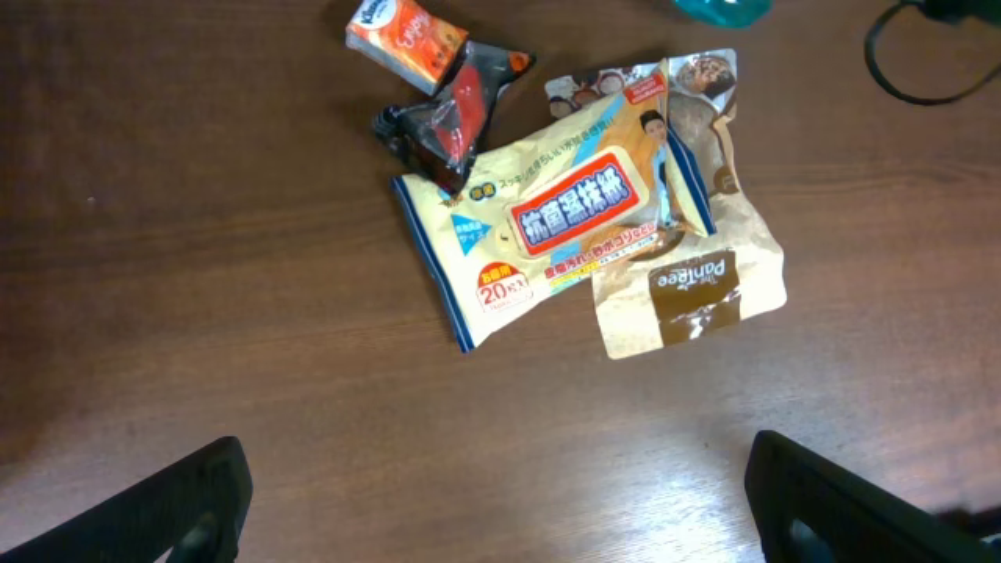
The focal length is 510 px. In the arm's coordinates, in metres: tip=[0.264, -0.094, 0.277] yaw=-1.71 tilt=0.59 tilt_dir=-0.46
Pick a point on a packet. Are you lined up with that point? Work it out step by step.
Packet: pixel (412, 41)
Where the gripper would land: (420, 365)
Offset right in the image ~ -0.013 m
Offset up in the image ~ 0.229 m
Image right, in the arm's axes = (cos(yaw), sin(yaw)) = (cos(-1.71), sin(-1.71)) = (-0.139, -0.990)
Image up, in the arm's axes = (-sin(yaw), cos(yaw)) = (0.990, -0.139)
Move = offset right * image right + offset up * image up = -0.013 * (-0.139, -0.990) + 0.229 * (0.990, -0.139) = (0.229, -0.019) m
New position = tip + move = (0.264, -0.094) + (0.229, -0.019) = (0.493, -0.113) m
Length of the move = sqrt(0.229**2 + (-0.019)**2) = 0.230 m
Lined up (within 0.02 m)? 0.230 >= 0.02, so no
